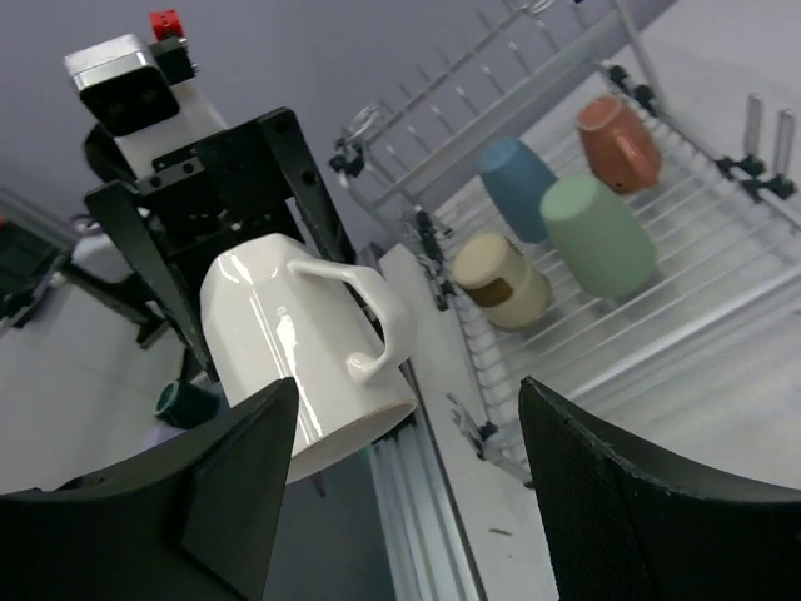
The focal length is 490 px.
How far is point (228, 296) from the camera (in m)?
0.231
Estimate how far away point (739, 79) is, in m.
0.558
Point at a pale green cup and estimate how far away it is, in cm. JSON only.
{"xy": [597, 234], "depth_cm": 40.8}
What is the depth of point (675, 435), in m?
0.409
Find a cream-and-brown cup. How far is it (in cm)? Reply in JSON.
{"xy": [501, 279], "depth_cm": 47.0}
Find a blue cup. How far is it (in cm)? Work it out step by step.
Pixel: (520, 188)
Endpoints: (497, 208), (551, 170)
Apparent span = sqrt((551 - 497)**2 + (208 - 170)**2) = 66 px
Real span ~ 6.8 cm
Depth = focal length * real span / apparent span = 490 * 6.8 / 66 = 50.5 cm
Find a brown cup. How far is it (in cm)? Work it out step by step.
Pixel: (618, 139)
Endpoints: (594, 99), (640, 191)
Apparent span = sqrt((640 - 594)**2 + (191 - 99)**2) = 103 px
Real span ~ 10.3 cm
Depth = focal length * real span / apparent span = 490 * 10.3 / 103 = 49.0 cm
